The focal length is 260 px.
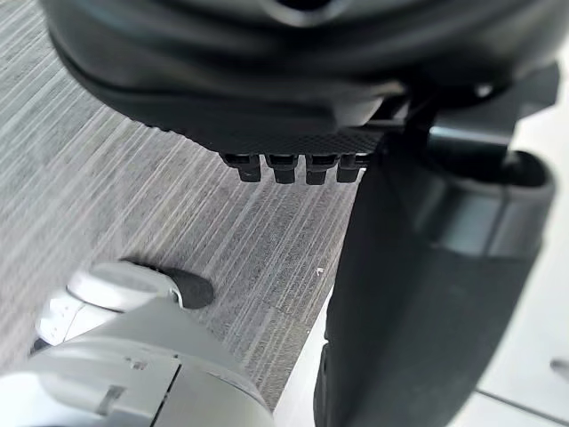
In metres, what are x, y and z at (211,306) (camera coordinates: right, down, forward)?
(-0.177, 0.165, 0.548)

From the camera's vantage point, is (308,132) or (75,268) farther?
(75,268)

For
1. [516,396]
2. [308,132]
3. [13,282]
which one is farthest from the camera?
[13,282]

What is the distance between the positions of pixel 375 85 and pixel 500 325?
47 mm

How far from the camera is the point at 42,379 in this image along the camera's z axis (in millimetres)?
117

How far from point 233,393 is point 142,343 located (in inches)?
2.55

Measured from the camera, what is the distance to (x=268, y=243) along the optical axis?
0.60m

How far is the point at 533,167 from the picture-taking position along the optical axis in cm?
4.7

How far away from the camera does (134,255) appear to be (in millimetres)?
524

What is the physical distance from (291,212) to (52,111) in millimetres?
528

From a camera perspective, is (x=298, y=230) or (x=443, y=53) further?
(x=298, y=230)

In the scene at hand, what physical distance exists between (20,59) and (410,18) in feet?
2.70

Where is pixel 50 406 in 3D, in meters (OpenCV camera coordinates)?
(-0.103, 0.076, 0.107)

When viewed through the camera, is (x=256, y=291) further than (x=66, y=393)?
Yes

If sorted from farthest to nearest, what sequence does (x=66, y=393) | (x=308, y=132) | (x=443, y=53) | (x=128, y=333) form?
(x=128, y=333) > (x=66, y=393) > (x=308, y=132) > (x=443, y=53)

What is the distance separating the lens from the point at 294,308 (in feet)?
1.96

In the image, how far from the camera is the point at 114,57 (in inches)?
1.73

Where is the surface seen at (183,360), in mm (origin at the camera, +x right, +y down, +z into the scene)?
(-63, 75, 148)

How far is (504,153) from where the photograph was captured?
0.152 feet

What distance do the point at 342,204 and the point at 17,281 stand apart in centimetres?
67.4

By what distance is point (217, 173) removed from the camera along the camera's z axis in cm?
59.8

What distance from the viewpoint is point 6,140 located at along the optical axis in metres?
0.50
